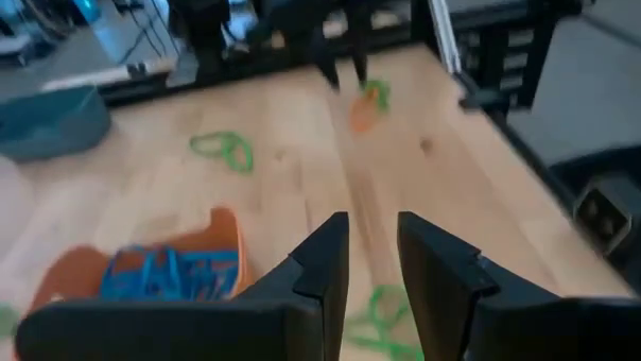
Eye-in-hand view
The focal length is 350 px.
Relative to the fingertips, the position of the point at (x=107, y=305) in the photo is lower.
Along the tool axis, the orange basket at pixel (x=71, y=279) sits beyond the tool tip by 5.2 inches.
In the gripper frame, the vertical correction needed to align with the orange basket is 4.8 inches down.
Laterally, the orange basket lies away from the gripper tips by 9.1 inches to the left.
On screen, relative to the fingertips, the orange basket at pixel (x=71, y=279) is lower.
